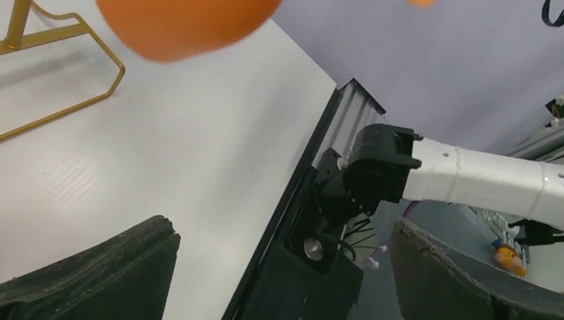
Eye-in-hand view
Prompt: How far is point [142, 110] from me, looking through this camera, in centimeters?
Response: Maybe 44.0 centimeters.

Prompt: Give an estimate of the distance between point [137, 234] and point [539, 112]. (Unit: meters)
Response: Estimated: 0.738 meters.

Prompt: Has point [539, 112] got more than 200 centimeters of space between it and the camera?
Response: No

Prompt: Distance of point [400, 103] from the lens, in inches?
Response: Its depth is about 29.4 inches.

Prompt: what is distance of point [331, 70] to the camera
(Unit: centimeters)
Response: Somewhere near 75.5 centimeters.

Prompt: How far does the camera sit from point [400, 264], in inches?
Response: 5.1 inches or so.

